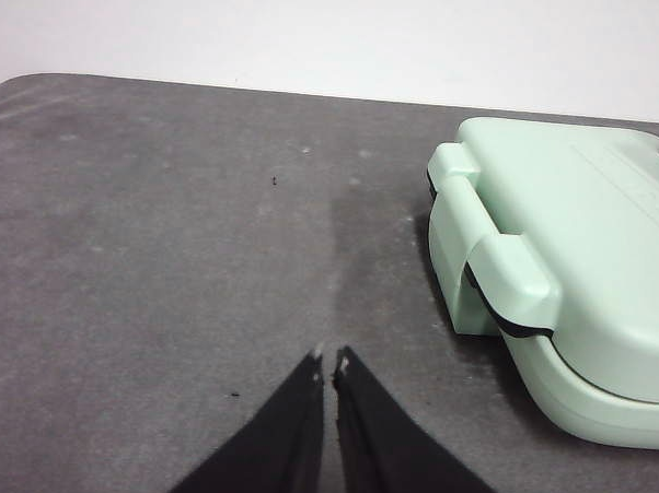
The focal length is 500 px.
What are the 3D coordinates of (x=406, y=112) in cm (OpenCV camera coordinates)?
(10.4, -18.1, 66.7)

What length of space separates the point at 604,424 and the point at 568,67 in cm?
61.6

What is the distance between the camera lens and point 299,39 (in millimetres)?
658

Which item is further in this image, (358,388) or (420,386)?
(420,386)

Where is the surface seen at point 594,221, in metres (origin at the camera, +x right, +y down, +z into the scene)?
(0.137, -0.013, 0.258)

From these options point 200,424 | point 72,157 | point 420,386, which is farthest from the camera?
point 72,157

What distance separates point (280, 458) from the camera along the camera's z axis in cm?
7.5

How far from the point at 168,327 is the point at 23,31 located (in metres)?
0.560

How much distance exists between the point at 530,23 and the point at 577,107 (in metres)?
0.148

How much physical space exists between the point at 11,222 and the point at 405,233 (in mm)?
296

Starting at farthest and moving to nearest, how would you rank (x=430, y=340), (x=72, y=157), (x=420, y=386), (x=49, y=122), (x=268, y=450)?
(x=49, y=122), (x=72, y=157), (x=430, y=340), (x=420, y=386), (x=268, y=450)

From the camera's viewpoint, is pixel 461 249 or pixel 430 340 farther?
pixel 430 340

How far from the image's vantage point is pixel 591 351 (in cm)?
20.1

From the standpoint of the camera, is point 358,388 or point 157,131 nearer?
point 358,388

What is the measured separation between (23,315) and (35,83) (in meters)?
0.463

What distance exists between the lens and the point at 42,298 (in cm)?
30.2

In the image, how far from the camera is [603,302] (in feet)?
0.670

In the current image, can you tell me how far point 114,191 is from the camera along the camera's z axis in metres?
0.416

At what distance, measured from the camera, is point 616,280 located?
21.5 centimetres

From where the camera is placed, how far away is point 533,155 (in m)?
0.330

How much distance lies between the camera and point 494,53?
67.6cm

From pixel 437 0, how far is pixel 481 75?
12.0cm

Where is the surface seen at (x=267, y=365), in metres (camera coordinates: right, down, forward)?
(-0.034, 0.066, 0.274)
